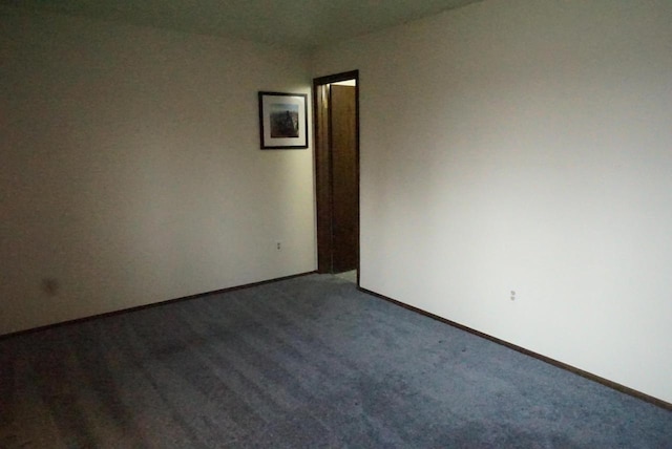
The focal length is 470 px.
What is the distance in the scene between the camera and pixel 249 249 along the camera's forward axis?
4730 mm

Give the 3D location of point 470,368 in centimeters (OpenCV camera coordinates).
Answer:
(87, 93, 302)

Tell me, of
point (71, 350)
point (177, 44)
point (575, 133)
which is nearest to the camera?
point (575, 133)

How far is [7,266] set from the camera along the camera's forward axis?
3.50 metres

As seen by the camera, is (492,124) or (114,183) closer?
(492,124)

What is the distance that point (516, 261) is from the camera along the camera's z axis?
10.5ft

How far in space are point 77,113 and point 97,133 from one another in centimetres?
20

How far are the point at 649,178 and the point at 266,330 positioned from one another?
8.93 ft

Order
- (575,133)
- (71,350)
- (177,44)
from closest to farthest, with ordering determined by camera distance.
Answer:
(575,133), (71,350), (177,44)

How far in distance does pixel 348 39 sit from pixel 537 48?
1932 millimetres

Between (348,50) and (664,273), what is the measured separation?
10.3 feet

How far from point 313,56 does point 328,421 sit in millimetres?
3642

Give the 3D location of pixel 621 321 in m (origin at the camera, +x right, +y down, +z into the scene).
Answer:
(1.65, 0.56, 2.70)

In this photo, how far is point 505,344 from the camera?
3346 millimetres

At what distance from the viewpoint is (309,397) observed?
2695 millimetres

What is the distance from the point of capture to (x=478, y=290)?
11.5 feet

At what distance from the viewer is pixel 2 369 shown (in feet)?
10.0

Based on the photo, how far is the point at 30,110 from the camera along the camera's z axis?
346cm

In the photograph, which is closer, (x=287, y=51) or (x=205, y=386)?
(x=205, y=386)

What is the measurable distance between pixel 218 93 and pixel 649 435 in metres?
4.00

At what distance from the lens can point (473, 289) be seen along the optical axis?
140 inches

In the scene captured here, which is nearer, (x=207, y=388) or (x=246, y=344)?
(x=207, y=388)

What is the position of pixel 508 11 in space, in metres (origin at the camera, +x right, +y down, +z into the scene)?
(1.13, -1.39, 3.04)
